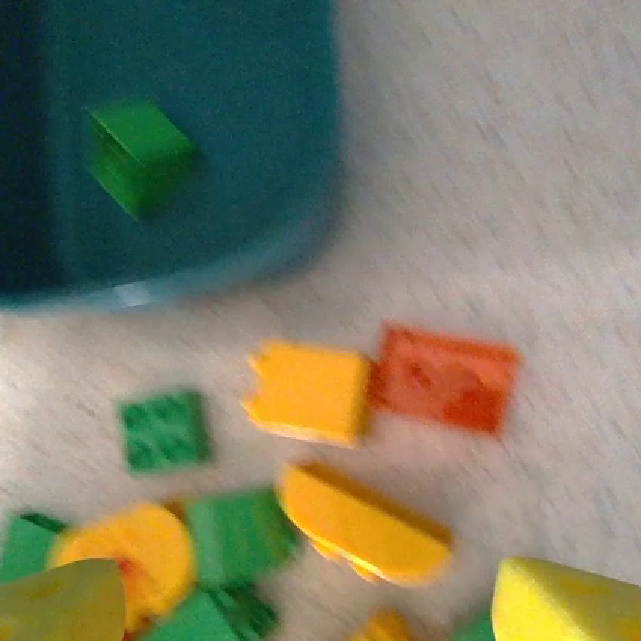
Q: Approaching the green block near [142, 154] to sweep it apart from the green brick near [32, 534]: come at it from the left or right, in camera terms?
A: Left
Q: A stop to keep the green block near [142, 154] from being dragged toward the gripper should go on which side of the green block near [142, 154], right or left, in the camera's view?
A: Right
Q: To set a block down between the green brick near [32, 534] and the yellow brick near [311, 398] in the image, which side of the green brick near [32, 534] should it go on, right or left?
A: Right
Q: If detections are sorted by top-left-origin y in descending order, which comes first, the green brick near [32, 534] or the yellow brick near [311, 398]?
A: The green brick
